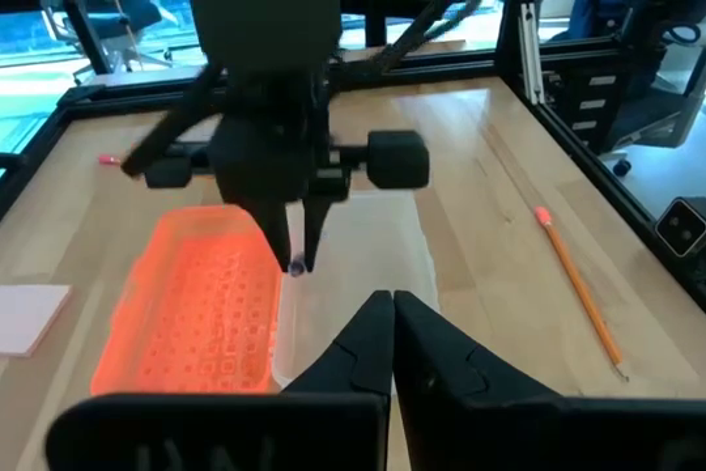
Which way should I slide the crop box to centre the orange lid, left or right? left
If this photo were flipped horizontally, would the orange lid appear on the left or right side of the gripper? right
